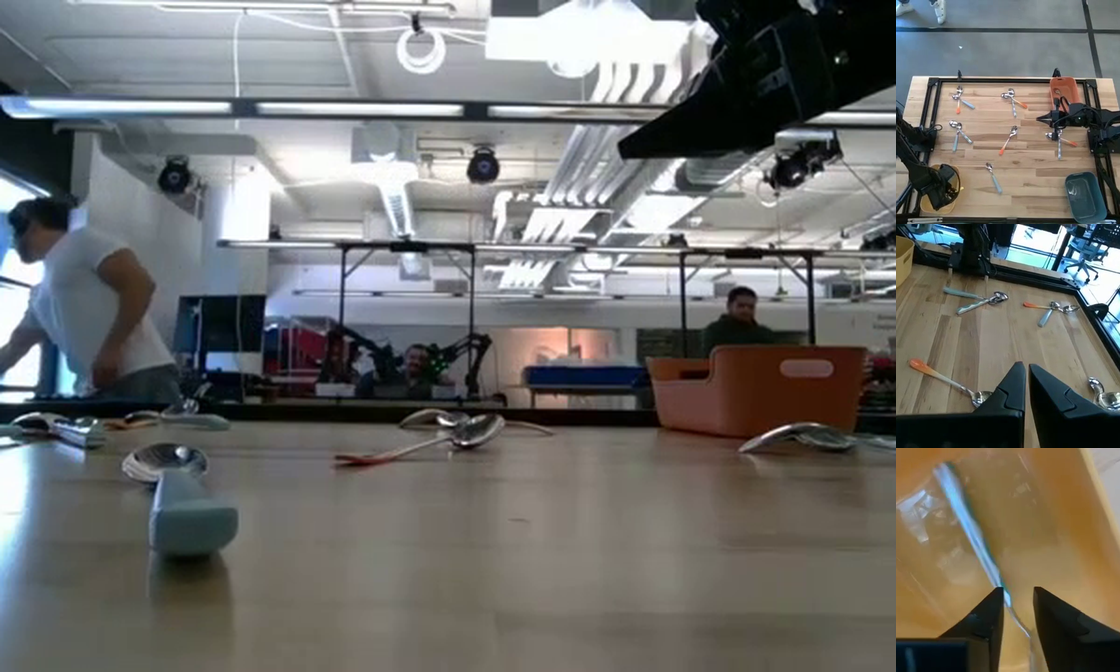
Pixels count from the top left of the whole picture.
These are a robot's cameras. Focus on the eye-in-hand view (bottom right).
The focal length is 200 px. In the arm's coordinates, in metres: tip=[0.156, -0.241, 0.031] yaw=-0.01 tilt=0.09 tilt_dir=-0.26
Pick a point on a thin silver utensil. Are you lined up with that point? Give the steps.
Thin silver utensil: pixel (970, 525)
Spot straight below the gripper: (1011, 570)
Offset right in the picture: about -0.027 m
Offset up in the picture: about 0.033 m
Picture right, in the arm's axes = (cos(yaw), sin(yaw)) = (cos(-0.01), sin(-0.01)) = (1.000, -0.010)
Picture up, in the arm's axes = (-sin(yaw), cos(yaw)) = (0.010, 1.000)
Move = offset right * picture right + offset up * picture up = -0.027 * (1.000, -0.010) + 0.033 * (0.010, 1.000) = (-0.027, 0.033) m
Target = tip + move = (0.156, -0.241) + (-0.027, 0.033) = (0.129, -0.208) m
Distance to move = sqrt((-0.027)^2 + 0.033^2) = 0.043 m
Lined up (within 0.02 m)? 0.043 >= 0.02, so no
